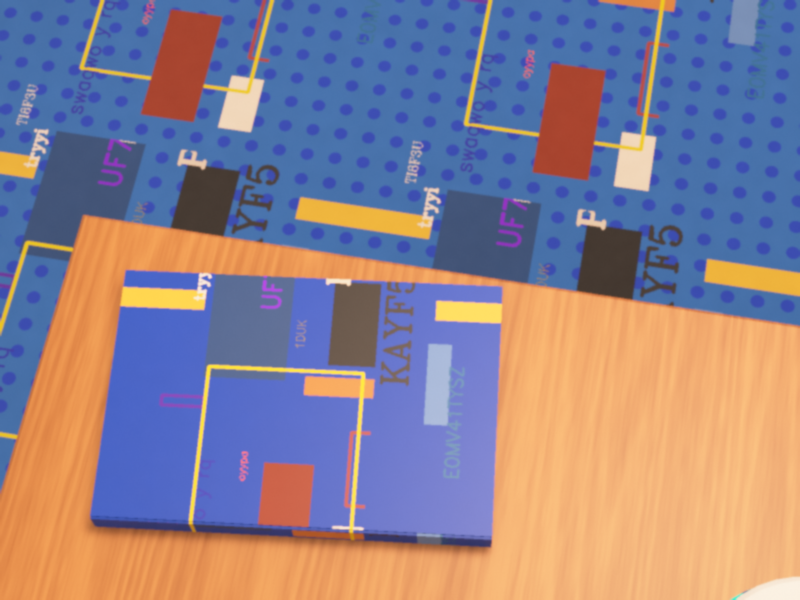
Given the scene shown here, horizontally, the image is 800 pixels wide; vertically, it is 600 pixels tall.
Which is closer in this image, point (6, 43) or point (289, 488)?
point (289, 488)

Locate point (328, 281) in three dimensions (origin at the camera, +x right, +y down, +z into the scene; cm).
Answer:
(-3.2, -0.8, 75.9)

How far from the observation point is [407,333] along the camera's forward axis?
748 millimetres

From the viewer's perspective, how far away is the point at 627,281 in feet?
4.871

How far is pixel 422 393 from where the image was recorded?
28.95 inches

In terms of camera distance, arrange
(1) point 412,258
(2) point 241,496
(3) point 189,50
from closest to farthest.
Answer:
(2) point 241,496 → (1) point 412,258 → (3) point 189,50

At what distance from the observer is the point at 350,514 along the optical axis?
0.714 meters

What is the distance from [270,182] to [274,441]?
32.62 inches

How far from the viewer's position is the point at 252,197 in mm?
1531

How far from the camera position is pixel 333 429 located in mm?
730

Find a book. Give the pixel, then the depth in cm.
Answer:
(302, 408), 73.4 cm

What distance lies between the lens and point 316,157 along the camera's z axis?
1547 millimetres

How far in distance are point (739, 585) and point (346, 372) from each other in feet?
0.623

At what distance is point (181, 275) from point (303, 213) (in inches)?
30.04

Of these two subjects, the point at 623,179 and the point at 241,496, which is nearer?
the point at 241,496

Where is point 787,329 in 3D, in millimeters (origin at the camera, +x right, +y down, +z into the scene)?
(173, 13, 756)

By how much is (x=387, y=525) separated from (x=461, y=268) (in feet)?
2.611

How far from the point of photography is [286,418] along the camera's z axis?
0.732 m
